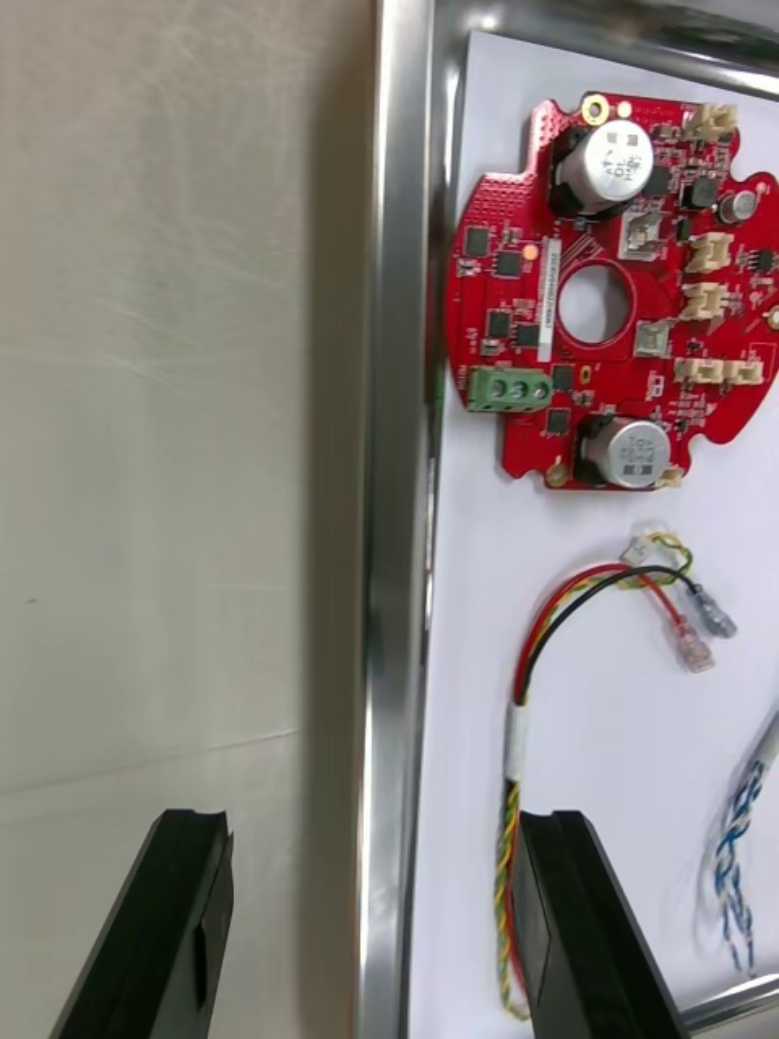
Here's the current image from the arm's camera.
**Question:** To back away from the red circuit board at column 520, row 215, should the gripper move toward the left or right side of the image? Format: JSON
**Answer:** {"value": "left"}

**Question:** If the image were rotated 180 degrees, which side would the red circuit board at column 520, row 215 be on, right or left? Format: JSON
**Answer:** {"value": "left"}

